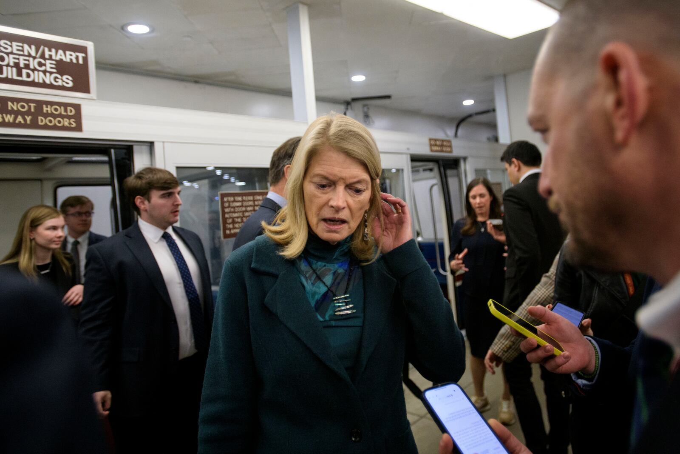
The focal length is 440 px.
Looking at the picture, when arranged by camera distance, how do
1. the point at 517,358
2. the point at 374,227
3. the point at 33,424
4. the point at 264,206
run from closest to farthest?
1. the point at 33,424
2. the point at 374,227
3. the point at 264,206
4. the point at 517,358

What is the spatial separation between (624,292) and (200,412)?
1.64 metres

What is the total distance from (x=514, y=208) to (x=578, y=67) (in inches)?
102

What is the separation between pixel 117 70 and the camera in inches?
207

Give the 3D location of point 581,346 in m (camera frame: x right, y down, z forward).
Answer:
(0.67, 0.33, 1.22)

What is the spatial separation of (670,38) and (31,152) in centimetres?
319

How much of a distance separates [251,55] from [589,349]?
5012 mm

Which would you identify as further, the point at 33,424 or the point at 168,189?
the point at 168,189

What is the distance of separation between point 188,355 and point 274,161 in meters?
1.32

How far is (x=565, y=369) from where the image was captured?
47.0 inches

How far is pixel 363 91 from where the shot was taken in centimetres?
728

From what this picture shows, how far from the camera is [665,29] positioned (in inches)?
20.1

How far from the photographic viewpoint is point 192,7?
3947mm

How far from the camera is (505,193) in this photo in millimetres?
3041

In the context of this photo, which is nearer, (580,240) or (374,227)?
(580,240)

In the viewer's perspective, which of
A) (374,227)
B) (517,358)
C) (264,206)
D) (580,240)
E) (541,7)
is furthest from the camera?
(541,7)

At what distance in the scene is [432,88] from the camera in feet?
24.8

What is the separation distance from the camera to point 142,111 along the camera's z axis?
2988 mm

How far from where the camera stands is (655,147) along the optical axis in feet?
1.66

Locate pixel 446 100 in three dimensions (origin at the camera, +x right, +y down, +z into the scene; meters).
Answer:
(2.06, -2.45, 8.48)

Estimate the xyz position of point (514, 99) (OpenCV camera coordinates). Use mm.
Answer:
(2829, -2073, 7113)

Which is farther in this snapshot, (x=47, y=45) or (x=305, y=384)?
(x=47, y=45)

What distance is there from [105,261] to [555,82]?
2532 millimetres
